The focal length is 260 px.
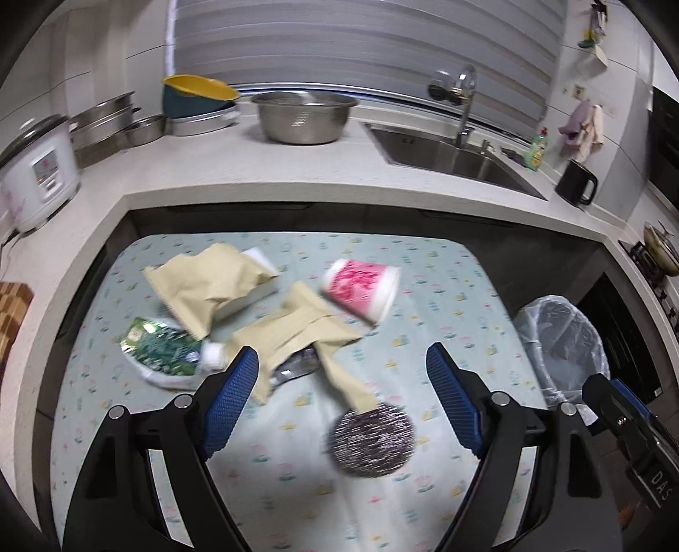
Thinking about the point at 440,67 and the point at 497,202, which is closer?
the point at 497,202

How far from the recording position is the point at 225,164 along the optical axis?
463 millimetres

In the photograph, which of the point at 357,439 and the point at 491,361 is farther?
the point at 491,361

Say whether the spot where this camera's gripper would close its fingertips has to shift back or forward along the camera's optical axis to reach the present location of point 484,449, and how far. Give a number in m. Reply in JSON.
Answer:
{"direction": "back", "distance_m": 0.075}

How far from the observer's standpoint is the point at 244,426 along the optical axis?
0.714ft

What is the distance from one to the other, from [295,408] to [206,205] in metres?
0.387

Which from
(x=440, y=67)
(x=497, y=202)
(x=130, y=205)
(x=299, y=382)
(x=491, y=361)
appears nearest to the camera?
(x=299, y=382)

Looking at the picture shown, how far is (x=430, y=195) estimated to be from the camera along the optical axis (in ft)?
1.550

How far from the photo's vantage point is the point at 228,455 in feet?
0.636

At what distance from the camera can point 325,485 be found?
0.187 m

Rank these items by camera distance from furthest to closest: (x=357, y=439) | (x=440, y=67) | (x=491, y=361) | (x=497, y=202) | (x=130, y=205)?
1. (x=440, y=67)
2. (x=497, y=202)
3. (x=130, y=205)
4. (x=491, y=361)
5. (x=357, y=439)

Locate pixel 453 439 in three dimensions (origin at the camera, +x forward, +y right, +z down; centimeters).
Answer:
(22.4, 12.3, 17.8)

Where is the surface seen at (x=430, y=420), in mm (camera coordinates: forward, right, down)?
(240, 97, 156)

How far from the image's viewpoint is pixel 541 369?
28.3 cm

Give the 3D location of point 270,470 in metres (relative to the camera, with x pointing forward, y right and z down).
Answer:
(0.191, -0.067, 0.184)

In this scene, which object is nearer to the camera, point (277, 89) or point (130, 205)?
point (130, 205)

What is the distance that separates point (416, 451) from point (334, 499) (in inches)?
3.82

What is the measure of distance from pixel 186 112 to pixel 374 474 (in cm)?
88.6

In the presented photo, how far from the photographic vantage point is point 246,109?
0.758m

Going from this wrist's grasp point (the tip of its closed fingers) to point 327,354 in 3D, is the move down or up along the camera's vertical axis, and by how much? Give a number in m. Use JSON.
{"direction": "down", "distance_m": 0.039}

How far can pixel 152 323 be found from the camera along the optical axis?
248 mm

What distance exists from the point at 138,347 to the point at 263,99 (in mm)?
626

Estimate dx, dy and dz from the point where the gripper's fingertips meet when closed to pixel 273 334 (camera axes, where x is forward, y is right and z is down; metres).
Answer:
(0.128, -0.069, 0.026)

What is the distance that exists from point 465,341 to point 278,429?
25.7 centimetres

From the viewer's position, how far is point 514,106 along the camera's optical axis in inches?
32.56

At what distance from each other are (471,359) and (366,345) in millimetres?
142

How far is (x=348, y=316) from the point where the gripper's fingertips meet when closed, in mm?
199
